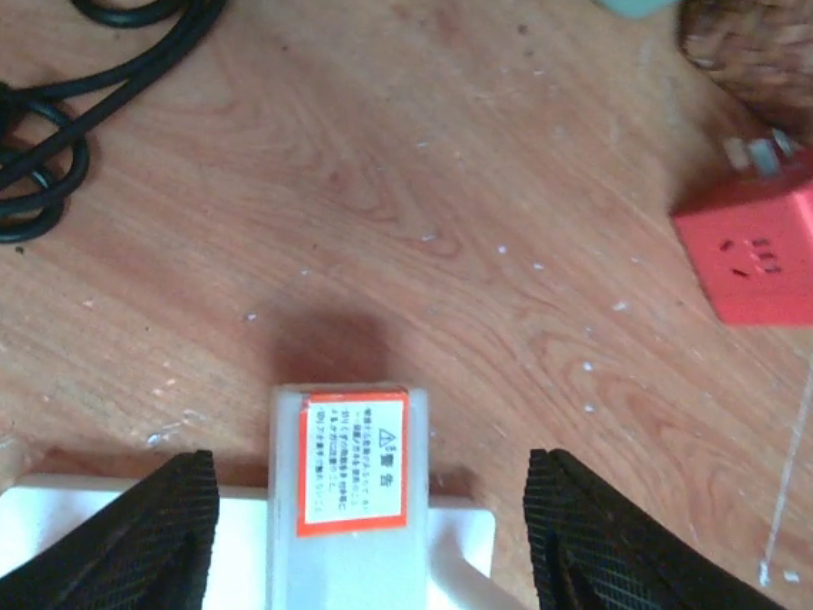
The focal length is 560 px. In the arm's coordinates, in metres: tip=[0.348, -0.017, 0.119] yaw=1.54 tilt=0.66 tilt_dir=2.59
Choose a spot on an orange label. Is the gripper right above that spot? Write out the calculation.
Orange label: at (354, 431)
Going straight down, the gripper lands at: (285, 425)
Gap right in the image ≈ 0.020 m
Gap up in the image ≈ -0.002 m
Image right, in the arm's axes = (cos(yaw), sin(yaw)) = (cos(1.54), sin(1.54)) = (0.031, 1.000)
Image up, in the arm's axes = (-sin(yaw), cos(yaw)) = (-1.000, 0.031)
Move = gap right × image right + gap up × image up = 0.020 × (0.031, 1.000) + (-0.002) × (-1.000, 0.031) = (0.003, 0.020) m
New position = tip + move = (0.348, -0.017) + (0.003, 0.020) = (0.351, 0.003) m
Length of the move = √(0.003² + 0.020²) = 0.02022 m
Lined up (within 0.02 m)? 0.02022 ≥ 0.02, so no
